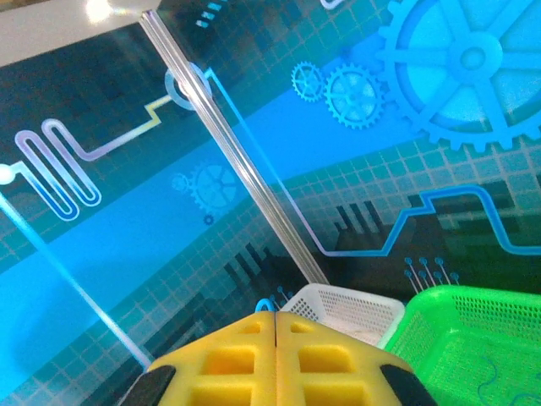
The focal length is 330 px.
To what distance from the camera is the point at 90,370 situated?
683 millimetres

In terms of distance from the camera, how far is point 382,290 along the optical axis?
0.890m

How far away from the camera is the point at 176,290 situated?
31.67 inches

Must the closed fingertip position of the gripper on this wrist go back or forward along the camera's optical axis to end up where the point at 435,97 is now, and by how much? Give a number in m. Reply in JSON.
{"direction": "forward", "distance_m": 0.429}

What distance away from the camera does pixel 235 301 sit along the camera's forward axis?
0.889 m

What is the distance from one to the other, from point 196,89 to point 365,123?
473 mm

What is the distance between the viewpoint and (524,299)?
54.6 cm

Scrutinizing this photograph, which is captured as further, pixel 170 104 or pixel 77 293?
pixel 170 104

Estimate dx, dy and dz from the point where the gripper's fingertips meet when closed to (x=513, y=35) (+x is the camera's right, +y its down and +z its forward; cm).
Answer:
(30.7, -25.3, 32.5)

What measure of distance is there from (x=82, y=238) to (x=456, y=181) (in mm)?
750

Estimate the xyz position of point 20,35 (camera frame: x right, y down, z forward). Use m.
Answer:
(-0.508, -0.345, 0.664)

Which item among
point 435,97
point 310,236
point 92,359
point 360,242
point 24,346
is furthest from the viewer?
point 310,236

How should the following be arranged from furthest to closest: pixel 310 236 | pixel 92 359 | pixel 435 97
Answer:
pixel 310 236, pixel 92 359, pixel 435 97

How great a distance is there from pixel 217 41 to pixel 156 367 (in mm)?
813

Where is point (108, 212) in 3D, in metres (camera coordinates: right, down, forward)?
(-0.366, 0.014, 0.739)

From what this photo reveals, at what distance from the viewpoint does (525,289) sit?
23.87 inches

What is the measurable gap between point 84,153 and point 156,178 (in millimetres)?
164

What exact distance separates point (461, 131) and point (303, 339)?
0.561 metres

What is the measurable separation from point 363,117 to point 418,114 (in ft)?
0.341

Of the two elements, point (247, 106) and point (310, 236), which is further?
point (310, 236)

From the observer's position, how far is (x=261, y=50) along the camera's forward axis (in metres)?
0.693

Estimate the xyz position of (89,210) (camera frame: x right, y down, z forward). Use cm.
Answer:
(-39.8, 0.8, 71.8)

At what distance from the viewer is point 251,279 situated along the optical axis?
36.47 inches

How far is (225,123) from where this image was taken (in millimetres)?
901

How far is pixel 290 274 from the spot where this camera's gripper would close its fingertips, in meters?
0.930

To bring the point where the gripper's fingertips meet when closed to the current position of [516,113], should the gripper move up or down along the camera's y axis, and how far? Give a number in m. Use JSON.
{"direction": "up", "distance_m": 0.166}

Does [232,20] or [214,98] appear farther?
[214,98]
